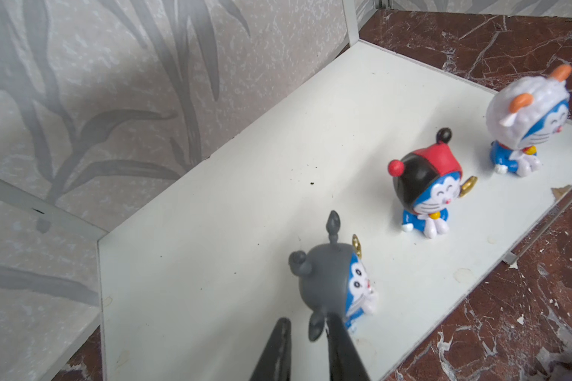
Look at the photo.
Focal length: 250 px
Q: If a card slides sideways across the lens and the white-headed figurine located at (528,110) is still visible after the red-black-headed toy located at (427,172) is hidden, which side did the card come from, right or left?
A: Left
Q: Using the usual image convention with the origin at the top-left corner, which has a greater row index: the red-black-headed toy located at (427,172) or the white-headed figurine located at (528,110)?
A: The red-black-headed toy
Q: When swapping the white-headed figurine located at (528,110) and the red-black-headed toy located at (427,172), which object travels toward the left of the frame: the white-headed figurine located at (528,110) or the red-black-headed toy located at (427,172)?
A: The white-headed figurine
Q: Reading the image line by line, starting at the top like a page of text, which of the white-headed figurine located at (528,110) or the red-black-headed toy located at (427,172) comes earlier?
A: The white-headed figurine
